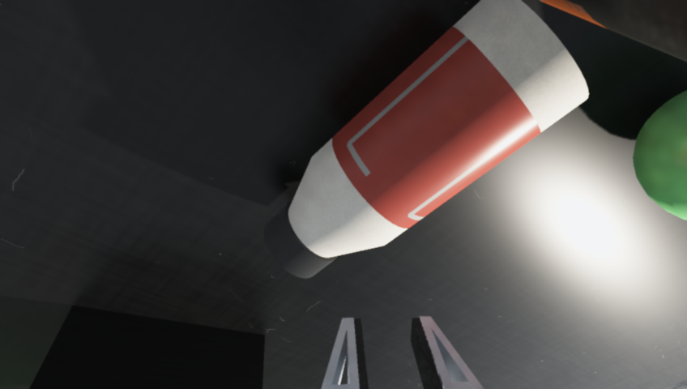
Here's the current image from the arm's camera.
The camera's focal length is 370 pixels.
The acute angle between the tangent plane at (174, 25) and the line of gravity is 90°.
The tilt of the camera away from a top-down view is 39°.
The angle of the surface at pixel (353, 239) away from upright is 69°.
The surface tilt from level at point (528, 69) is 26°.
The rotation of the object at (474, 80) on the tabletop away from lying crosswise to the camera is 44°.
